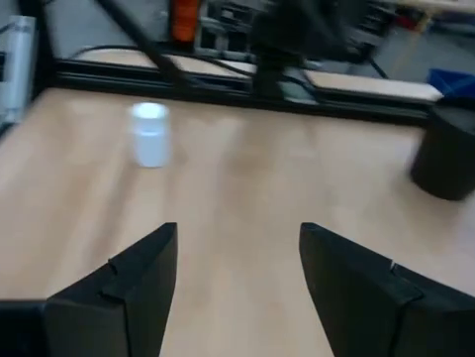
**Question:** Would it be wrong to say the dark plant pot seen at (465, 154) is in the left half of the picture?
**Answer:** yes

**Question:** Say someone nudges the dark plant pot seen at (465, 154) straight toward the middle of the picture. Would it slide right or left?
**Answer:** left

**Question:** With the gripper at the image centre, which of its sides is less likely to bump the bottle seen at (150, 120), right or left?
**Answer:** right

